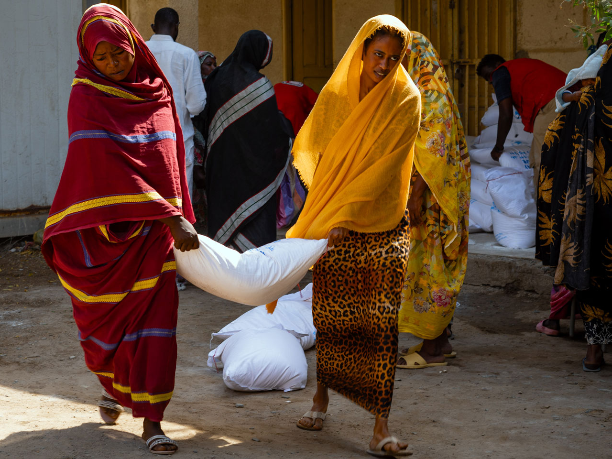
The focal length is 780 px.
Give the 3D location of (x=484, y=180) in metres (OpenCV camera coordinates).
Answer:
(1.61, -0.44, 7.19)

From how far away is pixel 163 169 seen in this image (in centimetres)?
316

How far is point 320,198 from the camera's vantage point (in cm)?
332

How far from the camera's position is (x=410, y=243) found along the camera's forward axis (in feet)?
14.4

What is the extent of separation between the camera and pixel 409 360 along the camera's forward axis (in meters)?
4.54

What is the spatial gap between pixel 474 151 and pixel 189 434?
17.1 ft

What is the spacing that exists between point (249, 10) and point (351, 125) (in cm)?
648

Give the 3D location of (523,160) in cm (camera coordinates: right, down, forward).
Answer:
(195, -62, 716)

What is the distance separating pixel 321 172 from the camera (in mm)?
3395

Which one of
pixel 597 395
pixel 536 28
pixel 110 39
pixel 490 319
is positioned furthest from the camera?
pixel 536 28

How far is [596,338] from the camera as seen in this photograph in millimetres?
4492

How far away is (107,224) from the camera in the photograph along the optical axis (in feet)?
9.85

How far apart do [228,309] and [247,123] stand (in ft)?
4.67

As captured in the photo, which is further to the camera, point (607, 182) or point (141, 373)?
point (607, 182)

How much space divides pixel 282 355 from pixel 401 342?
4.20ft

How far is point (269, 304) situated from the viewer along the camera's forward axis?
11.2 feet

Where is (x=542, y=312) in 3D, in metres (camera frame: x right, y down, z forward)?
(1.75, 0.62, 5.91)

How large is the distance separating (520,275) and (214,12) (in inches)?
192

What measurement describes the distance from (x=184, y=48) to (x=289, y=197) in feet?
5.00

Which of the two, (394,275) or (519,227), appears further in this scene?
(519,227)

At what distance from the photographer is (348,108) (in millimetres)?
3427

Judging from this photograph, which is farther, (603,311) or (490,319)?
(490,319)

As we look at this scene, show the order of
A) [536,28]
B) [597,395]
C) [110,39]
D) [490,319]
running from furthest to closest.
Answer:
[536,28]
[490,319]
[597,395]
[110,39]
